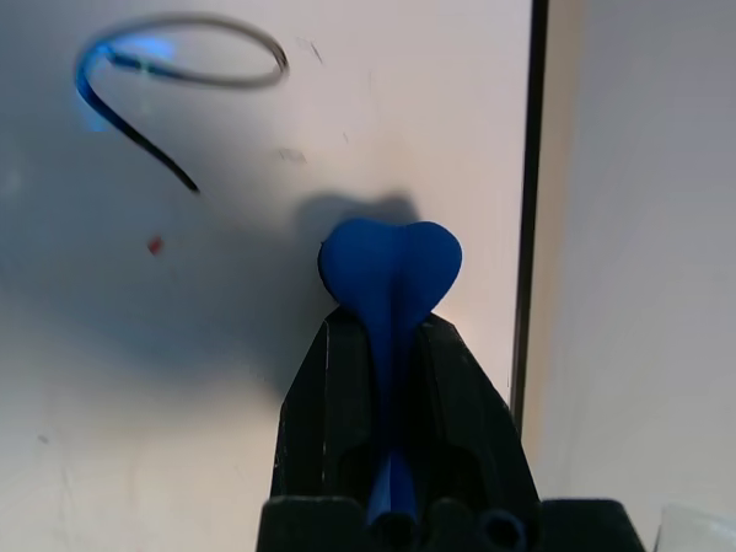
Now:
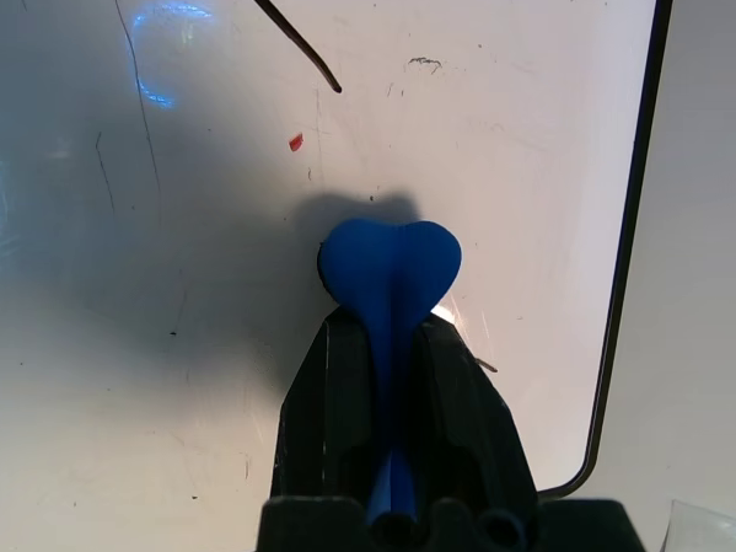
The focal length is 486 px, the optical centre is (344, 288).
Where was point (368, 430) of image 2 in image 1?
on the gripper
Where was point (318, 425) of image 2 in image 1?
on the gripper
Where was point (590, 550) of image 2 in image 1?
on the gripper
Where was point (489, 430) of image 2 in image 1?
on the gripper
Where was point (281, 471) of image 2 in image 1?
on the gripper
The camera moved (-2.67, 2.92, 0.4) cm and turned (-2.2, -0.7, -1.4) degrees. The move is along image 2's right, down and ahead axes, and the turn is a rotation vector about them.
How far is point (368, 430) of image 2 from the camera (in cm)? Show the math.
Match in image 1: it moves with the camera, so can't triangulate
Depth by eye ~ 8.1 cm
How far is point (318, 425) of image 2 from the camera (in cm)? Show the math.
Match in image 1: it moves with the camera, so can't triangulate
Depth by eye ~ 8.2 cm
